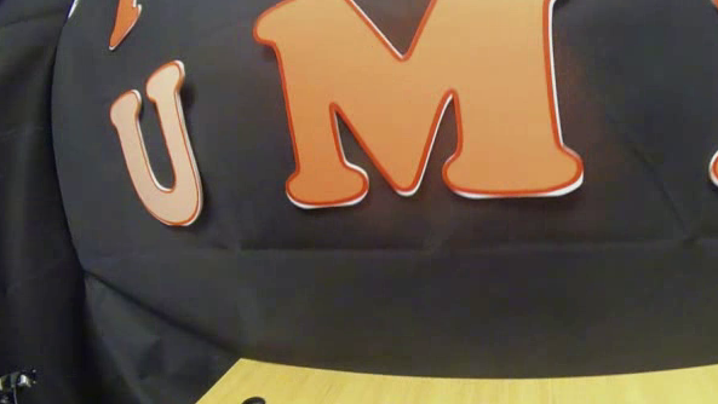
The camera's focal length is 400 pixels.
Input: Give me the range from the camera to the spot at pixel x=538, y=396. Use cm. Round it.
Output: 53 centimeters
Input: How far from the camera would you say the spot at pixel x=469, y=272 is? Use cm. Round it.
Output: 50 centimeters
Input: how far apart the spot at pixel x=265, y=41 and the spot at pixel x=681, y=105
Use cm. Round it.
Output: 50 centimeters
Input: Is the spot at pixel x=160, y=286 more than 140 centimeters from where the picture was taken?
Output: no
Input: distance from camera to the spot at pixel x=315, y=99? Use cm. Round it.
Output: 47 centimeters
